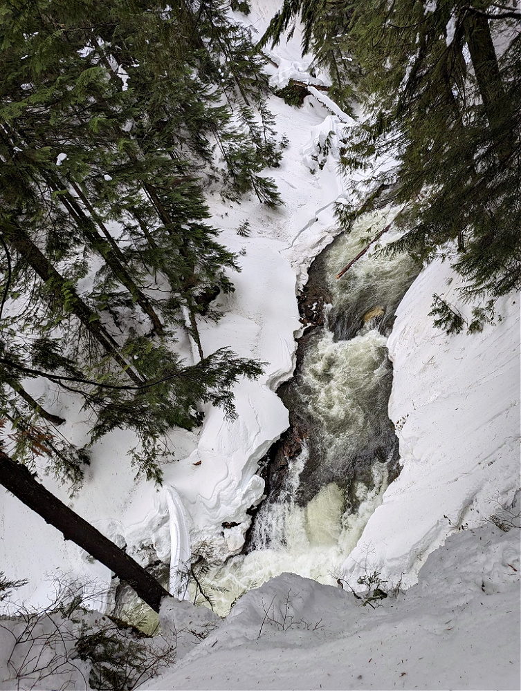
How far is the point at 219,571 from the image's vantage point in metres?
7.12

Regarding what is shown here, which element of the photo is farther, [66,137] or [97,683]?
[66,137]

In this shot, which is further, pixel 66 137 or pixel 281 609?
pixel 66 137

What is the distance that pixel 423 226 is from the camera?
4984mm

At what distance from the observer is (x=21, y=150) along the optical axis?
498 centimetres

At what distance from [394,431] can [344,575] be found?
10.3ft

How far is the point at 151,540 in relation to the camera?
7.59 metres

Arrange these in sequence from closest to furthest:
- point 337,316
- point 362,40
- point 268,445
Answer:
point 362,40
point 268,445
point 337,316

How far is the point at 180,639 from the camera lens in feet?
14.4

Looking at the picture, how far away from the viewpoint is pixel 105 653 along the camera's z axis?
375 cm

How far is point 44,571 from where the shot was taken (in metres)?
7.11

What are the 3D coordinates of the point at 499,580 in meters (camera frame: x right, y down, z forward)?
(2.25, 2.22, 3.33)

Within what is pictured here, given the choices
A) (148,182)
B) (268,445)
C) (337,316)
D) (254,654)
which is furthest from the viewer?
(337,316)

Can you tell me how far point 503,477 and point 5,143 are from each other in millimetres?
8179

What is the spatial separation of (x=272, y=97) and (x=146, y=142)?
57.8 feet

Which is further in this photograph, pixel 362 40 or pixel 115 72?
pixel 115 72

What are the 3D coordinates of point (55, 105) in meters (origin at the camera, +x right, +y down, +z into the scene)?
(-2.96, -3.48, 5.12)

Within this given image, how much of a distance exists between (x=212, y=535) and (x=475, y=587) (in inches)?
217

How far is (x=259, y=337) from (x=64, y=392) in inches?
214

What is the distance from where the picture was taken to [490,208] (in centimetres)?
439

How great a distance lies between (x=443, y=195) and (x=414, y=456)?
4.72 m

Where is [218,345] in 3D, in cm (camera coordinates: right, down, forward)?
(-122, 1, 1036)

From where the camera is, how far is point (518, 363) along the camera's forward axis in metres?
5.50
